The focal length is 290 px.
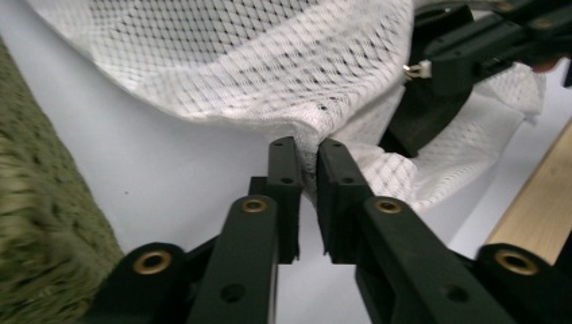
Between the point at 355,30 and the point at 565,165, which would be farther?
the point at 565,165

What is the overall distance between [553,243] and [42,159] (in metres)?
0.337

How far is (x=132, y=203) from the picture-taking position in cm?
17.8

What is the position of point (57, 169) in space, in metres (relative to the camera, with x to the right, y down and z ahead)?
(-0.098, 0.003, 0.124)

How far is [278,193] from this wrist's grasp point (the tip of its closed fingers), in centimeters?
3.4

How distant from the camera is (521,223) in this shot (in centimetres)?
23.7

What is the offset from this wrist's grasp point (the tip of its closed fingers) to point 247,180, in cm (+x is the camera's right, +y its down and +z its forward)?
(-3.6, 1.0, 8.8)

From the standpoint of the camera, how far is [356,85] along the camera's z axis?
5.47 inches

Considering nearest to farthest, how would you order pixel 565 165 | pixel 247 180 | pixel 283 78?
pixel 283 78 → pixel 247 180 → pixel 565 165

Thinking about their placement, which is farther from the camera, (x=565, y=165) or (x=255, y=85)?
(x=565, y=165)

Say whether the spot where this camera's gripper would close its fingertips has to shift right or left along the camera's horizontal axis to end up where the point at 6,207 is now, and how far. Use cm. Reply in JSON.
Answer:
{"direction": "left", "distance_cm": 6.2}

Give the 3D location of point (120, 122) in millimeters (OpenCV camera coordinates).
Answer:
(-119, -29, 210)

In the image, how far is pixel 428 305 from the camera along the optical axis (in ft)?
0.149

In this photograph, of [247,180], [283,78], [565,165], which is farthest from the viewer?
[565,165]

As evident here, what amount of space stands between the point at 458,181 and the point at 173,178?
0.638 feet

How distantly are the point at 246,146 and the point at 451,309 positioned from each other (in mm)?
183

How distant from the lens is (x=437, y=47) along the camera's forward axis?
0.494 feet

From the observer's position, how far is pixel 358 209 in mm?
76

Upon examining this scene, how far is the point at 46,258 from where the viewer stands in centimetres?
6.0

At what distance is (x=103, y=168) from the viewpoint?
0.616 feet

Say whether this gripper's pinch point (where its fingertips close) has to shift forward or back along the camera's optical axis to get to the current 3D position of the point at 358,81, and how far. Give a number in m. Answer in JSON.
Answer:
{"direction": "forward", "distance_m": 0.030}

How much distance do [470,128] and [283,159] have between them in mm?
197

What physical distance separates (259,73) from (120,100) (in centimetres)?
13.5

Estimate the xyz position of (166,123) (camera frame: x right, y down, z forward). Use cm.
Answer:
(-8.8, -2.9, 21.6)

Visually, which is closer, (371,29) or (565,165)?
(371,29)

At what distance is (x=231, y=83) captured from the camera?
15.1cm

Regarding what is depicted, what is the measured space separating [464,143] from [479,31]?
0.104m
